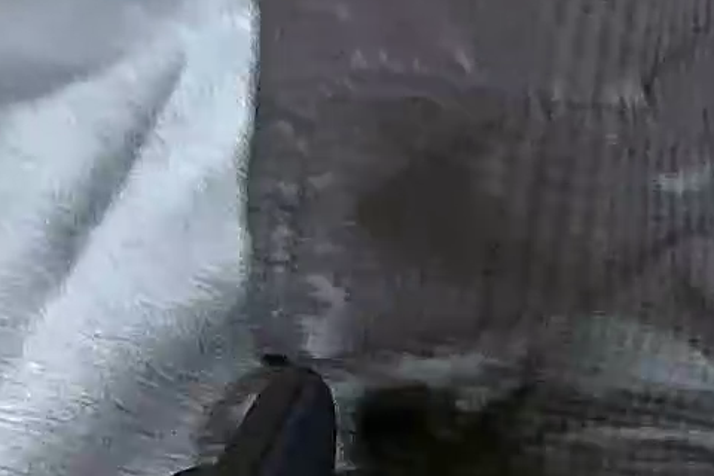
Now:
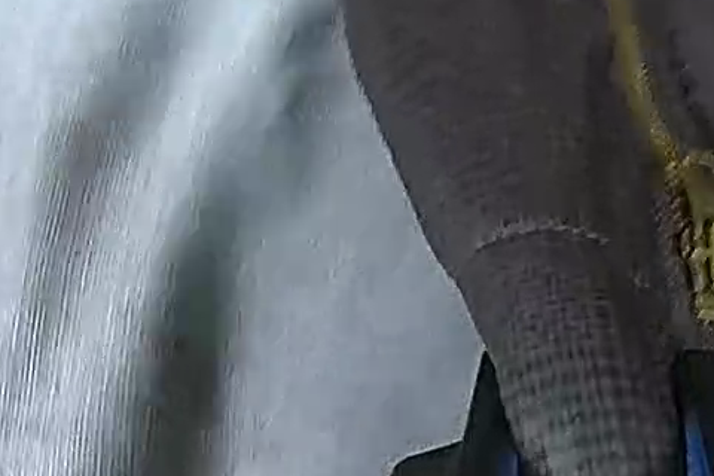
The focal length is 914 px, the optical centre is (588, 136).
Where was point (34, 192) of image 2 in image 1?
out of view
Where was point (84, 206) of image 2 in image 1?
out of view
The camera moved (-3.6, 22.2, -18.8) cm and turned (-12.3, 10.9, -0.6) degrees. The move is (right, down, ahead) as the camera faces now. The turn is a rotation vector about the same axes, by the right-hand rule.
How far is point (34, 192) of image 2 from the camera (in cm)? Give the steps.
Same point in image 1: out of view, so can't triangulate
Depth ~ 19.1 cm
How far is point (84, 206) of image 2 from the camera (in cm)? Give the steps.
Same point in image 1: out of view, so can't triangulate
Depth ~ 19.2 cm
